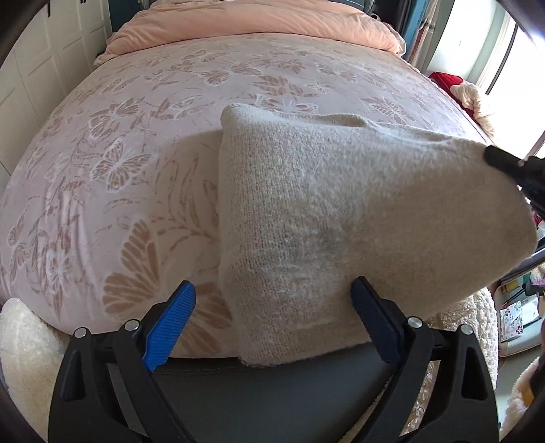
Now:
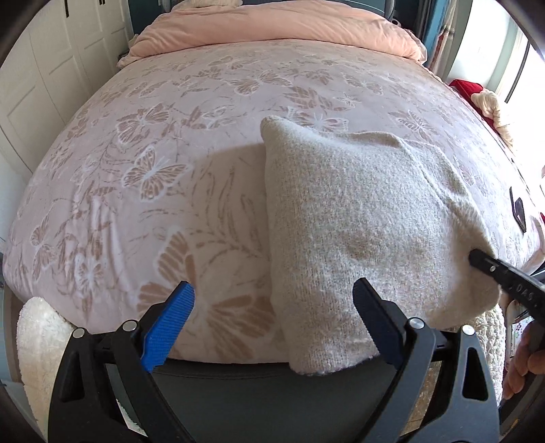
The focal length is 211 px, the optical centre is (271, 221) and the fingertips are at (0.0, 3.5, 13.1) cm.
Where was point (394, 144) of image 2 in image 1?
[359, 124]
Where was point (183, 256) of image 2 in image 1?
[145, 244]
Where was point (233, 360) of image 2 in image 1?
[202, 354]
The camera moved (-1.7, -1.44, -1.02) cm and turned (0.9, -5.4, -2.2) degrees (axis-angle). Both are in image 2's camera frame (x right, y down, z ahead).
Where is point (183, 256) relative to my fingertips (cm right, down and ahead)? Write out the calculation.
Match in image 1: (145, 244)
Lens distortion: large, but it mostly cancels out here
Without the rotation = (145, 244) rotated by (-0.9, 5.4, 2.2) degrees = (170, 242)
Parallax in y = 242 - 256 = -14 px
Pixels from centre = 242 - 221 = 21 px
Depth = (focal length · move down - pixels from centre · move ahead) / parallax = (211 · (-1.44) - 21 · (-1.02)) / (-14) = (-303.84 - (-21.42)) / (-14) = -282.42 / (-14) = 20.2 cm
Right of the camera ≈ -9.1 cm
Down from the camera ≈ 3.5 cm
From the fingertips = (right, down, depth) - fingertips = (-9.1, 3.5, 20.2) - (0.0, 3.5, 13.1) = (-9.1, 0.0, 7.1) cm
Between the fingers? no
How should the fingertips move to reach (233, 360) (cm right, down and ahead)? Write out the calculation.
Match in image 1: (202, 354)
Lens distortion: too large to triangulate
Estimated depth ≈ 17.2 cm
Right of the camera ≈ -3.8 cm
Down from the camera ≈ 13.7 cm
From the fingertips = (right, down, depth) - fingertips = (-3.8, 13.7, 17.2) - (0.0, 3.5, 13.1) = (-3.8, 10.2, 4.1) cm
Between the fingers? no
